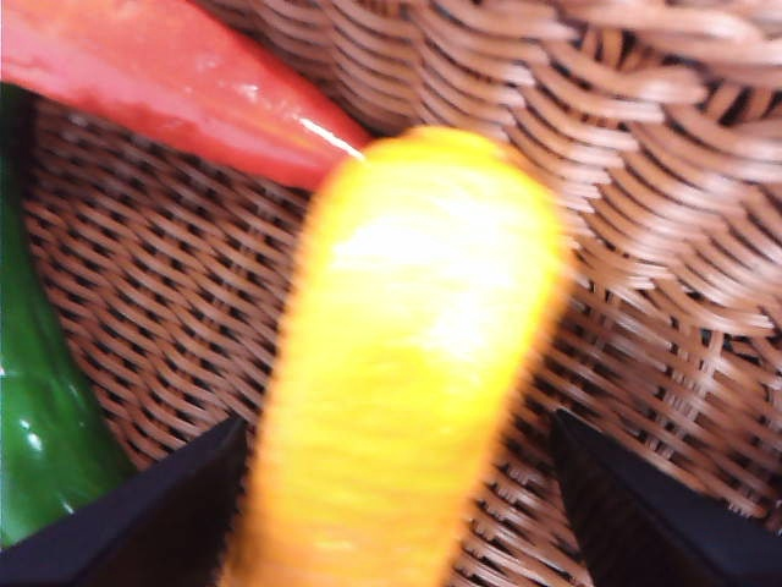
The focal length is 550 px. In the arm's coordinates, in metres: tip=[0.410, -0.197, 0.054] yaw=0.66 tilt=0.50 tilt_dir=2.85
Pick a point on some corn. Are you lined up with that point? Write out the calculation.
Corn: at (408, 368)
Going straight down, the gripper lands at: (404, 427)
Gap right in the image ~ 0.011 m
Gap up in the image ~ 0.016 m
Image right, in the arm's axes = (cos(yaw), sin(yaw)) = (cos(0.66), sin(0.66)) = (0.790, 0.613)
Image up, in the arm's axes = (-sin(yaw), cos(yaw)) = (-0.613, 0.790)
Move = gap right * image right + gap up * image up = 0.011 * (0.790, 0.613) + 0.016 * (-0.613, 0.790) = (-0.001, 0.019) m
Target = tip + move = (0.410, -0.197) + (-0.001, 0.019) = (0.409, -0.178) m
Distance to move = sqrt((-0.001)**2 + 0.019**2) = 0.019 m
Lined up (within 0.02 m)? 0.019 < 0.02, so yes
